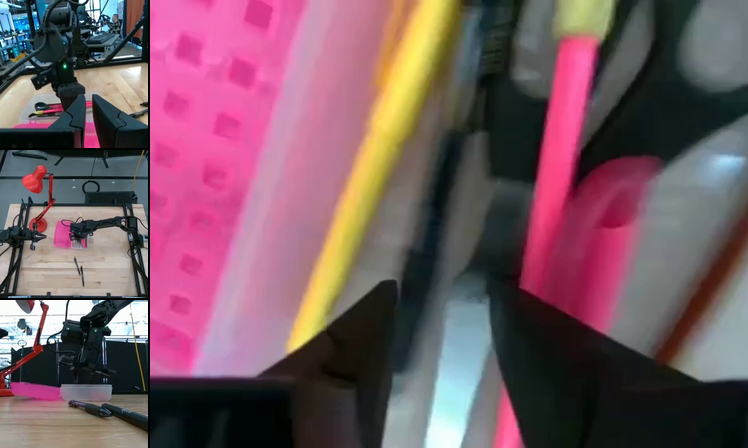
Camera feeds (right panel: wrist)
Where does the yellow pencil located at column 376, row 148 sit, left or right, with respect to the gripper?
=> Confirmed: left.
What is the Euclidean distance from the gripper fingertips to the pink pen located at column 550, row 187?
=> That's about 4.3 centimetres.
